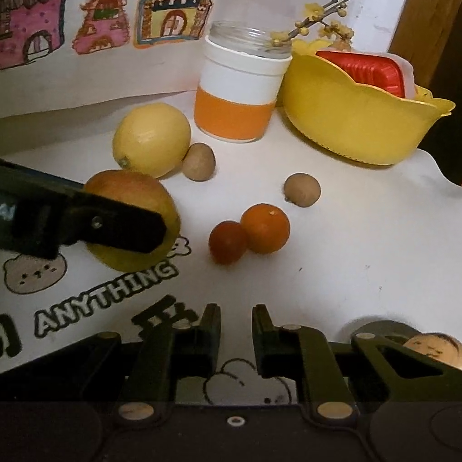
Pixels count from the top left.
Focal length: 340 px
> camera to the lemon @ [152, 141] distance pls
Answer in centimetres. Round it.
Roughly 22 cm.
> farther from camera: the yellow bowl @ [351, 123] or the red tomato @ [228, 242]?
The yellow bowl.
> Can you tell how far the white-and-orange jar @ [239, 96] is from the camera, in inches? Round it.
Roughly 11 in.
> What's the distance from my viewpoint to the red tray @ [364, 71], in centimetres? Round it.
Roughly 30 cm.
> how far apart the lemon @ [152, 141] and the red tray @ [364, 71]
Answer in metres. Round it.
Roughly 0.23 m.
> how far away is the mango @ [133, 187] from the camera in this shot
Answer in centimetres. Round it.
Roughly 16 cm.
